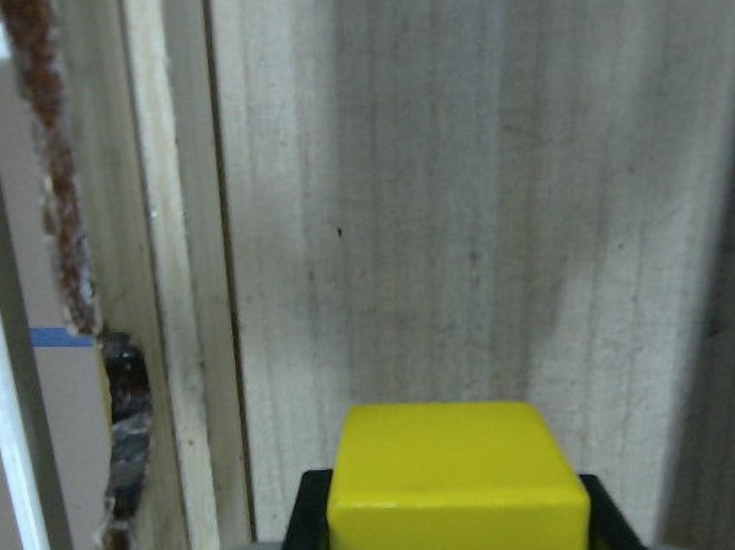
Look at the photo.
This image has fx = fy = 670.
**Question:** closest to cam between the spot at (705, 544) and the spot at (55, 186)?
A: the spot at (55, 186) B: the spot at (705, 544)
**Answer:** A

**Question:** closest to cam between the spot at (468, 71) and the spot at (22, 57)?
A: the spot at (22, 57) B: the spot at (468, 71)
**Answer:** A

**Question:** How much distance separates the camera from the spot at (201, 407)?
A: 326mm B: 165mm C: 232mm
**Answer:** B

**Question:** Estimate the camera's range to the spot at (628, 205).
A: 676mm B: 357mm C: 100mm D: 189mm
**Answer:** D

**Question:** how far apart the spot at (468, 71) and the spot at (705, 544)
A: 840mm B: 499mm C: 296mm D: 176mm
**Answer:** D

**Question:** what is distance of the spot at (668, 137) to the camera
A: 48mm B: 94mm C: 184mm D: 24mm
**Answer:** C

